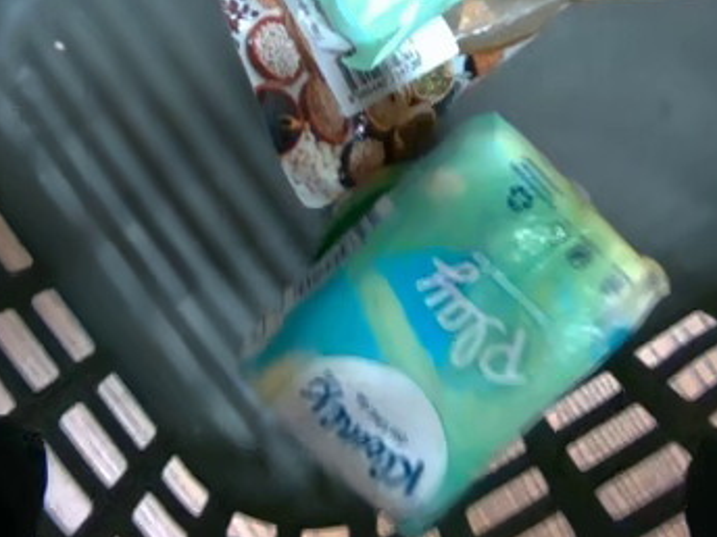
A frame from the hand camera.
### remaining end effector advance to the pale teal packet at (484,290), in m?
0.039 meters

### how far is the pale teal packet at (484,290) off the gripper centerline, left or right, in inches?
right by 1.0 inches

